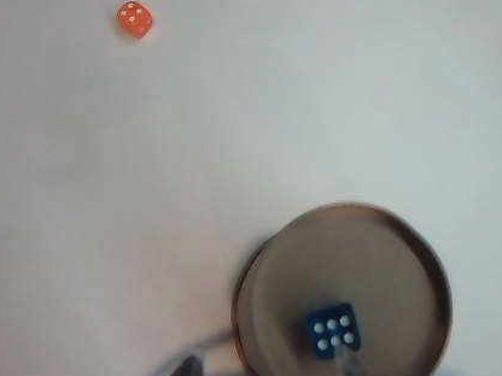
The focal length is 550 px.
- more distant of the orange die near (134, 18) / the cup: orange die
